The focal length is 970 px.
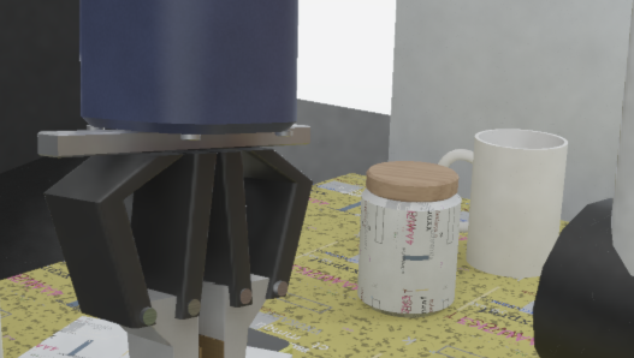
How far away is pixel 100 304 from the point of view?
0.856 feet

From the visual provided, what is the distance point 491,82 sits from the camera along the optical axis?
3.711 ft

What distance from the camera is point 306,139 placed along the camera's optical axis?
0.31m

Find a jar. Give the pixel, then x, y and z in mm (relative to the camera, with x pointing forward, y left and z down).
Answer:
(409, 238), at (725, -69, 44)

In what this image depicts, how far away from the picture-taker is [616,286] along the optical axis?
46.8cm

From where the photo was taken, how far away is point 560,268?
491 mm

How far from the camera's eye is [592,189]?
107.7 cm

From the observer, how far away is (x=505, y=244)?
2.732ft
